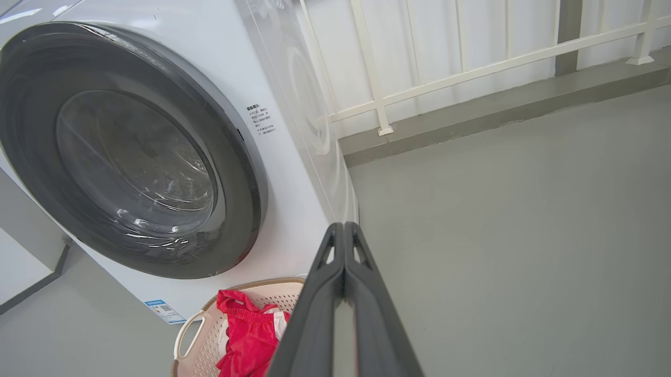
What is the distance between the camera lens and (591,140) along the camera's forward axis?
0.844 m

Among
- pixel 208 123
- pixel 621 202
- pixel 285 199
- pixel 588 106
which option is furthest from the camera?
pixel 588 106

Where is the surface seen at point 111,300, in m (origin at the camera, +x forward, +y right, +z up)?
(1.046, -0.935, -0.379)

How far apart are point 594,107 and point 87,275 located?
2.554m

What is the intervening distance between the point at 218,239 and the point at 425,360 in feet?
1.527

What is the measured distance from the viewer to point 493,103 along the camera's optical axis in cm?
120.1

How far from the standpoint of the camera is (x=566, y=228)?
0.614 meters

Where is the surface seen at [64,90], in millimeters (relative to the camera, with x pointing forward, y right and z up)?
(376, -418, 185)

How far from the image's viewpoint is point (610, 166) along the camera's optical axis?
0.718 m

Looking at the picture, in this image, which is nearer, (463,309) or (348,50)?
(463,309)

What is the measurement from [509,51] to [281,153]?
131.6 cm

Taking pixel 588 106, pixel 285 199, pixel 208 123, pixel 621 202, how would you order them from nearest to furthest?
pixel 208 123
pixel 285 199
pixel 621 202
pixel 588 106

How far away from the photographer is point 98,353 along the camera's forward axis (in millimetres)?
809

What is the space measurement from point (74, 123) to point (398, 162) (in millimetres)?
1079

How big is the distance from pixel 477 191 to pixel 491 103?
0.636m

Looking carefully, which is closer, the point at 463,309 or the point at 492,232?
the point at 463,309

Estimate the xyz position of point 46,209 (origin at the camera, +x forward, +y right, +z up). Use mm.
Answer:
(481, -568, 2)

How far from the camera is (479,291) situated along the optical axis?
0.563m

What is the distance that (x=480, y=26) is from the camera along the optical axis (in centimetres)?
113.3

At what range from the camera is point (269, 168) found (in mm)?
445

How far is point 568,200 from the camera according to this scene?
67.7 centimetres

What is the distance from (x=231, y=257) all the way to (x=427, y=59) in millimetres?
1263

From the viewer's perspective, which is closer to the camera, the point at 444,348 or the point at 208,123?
the point at 208,123
